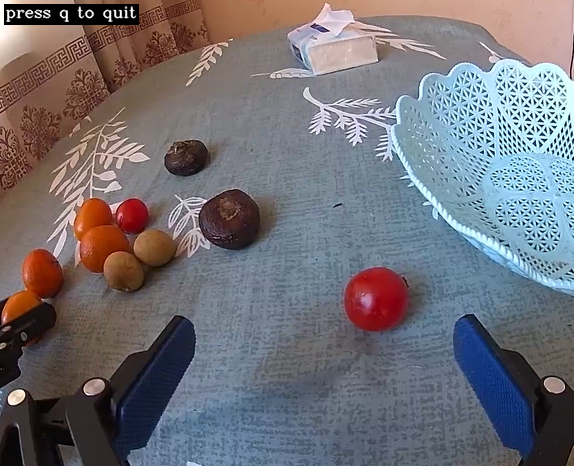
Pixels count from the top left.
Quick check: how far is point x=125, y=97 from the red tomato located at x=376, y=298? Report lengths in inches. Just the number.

25

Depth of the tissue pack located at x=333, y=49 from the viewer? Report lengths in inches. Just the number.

14

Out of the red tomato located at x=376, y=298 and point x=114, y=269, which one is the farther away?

point x=114, y=269

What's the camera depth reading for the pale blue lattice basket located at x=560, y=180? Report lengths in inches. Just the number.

6

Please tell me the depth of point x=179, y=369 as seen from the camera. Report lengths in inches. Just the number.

4

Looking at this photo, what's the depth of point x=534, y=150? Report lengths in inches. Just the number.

7

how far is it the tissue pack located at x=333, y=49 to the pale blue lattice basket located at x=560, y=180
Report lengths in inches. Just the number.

12

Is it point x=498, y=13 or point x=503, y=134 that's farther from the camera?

point x=498, y=13

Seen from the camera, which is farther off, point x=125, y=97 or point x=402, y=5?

point x=402, y=5

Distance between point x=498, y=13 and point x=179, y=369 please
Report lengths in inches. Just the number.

54

